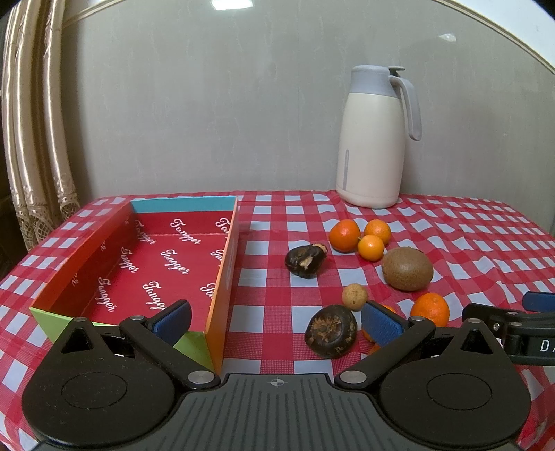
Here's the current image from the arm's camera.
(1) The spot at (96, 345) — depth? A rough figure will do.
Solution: The camera sees the spot at (96, 345) at a depth of 6 cm.
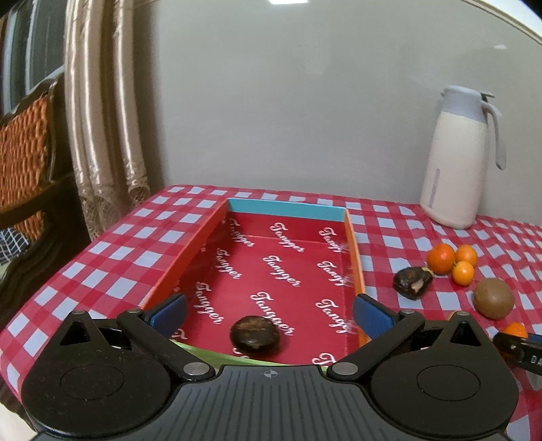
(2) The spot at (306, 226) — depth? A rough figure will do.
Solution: The camera sees the spot at (306, 226) at a depth of 35 cm.
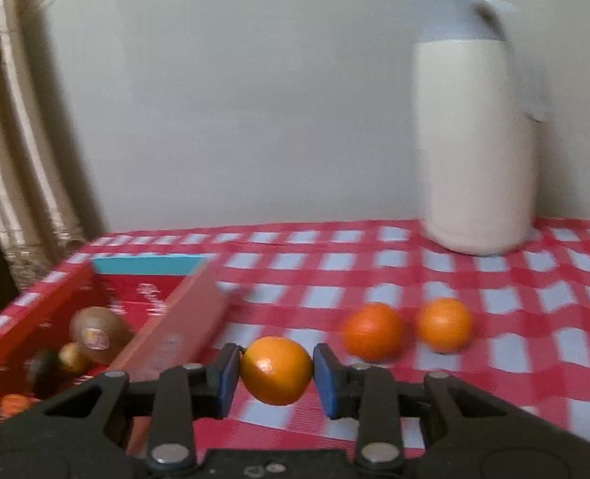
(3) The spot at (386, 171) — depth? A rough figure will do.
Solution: The camera sees the spot at (386, 171) at a depth of 46 cm.
